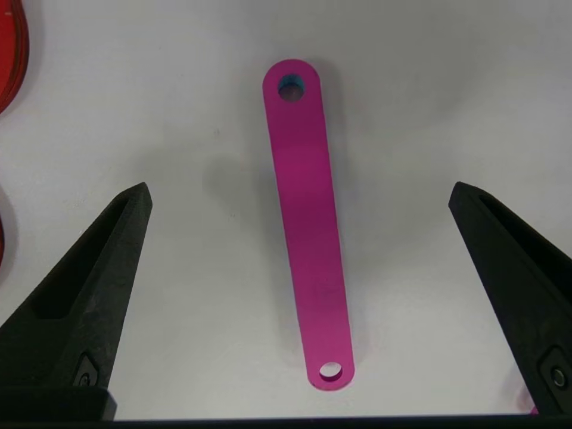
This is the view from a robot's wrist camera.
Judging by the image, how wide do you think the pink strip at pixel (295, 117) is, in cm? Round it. 2 cm
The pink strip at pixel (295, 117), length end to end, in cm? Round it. 13 cm
